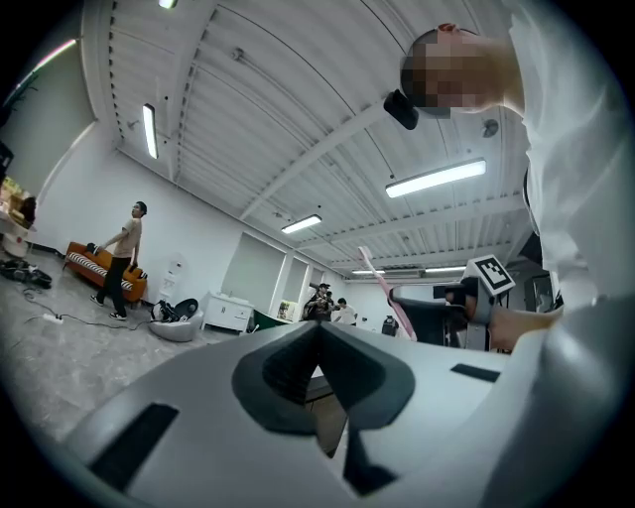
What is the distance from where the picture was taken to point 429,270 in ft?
11.691

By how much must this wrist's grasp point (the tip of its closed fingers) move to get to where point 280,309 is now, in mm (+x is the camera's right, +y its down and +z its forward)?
(-1159, 1816, 4452)

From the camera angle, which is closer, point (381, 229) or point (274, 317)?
point (381, 229)

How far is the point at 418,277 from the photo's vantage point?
14.079 ft

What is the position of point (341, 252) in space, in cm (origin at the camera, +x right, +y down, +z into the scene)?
(80.3, 4.3, 462.3)

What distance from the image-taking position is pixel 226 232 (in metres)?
3.554

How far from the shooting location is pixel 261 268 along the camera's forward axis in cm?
420.1

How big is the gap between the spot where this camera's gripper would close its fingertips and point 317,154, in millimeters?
1912

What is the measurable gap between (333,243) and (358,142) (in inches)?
116.41

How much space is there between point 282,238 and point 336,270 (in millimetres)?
2315

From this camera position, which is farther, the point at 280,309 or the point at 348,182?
the point at 280,309

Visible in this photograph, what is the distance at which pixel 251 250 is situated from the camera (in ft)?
13.261

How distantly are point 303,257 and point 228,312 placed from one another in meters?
2.870

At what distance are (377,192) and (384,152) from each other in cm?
72.0

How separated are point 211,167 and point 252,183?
88.1 cm

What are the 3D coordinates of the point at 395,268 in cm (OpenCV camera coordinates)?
(266.8, 58.3, 467.3)

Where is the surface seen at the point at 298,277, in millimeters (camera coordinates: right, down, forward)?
(-623, 911, 5112)

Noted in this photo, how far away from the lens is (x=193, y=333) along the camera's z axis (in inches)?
71.07

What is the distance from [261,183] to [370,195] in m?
1.959

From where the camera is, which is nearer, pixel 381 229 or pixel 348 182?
pixel 348 182

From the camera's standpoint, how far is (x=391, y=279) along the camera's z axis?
479.2 cm

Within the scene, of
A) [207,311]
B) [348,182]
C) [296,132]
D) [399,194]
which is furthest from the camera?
[207,311]

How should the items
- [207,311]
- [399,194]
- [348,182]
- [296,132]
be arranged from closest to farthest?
[296,132] < [399,194] < [348,182] < [207,311]

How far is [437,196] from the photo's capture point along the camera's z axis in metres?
1.872

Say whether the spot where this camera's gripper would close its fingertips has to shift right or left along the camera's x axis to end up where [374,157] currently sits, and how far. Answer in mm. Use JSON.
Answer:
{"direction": "right", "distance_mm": 730}

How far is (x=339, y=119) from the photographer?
1308 millimetres

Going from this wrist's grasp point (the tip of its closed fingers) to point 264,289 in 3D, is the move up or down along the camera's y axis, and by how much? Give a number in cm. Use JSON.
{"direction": "down", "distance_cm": 106.7}
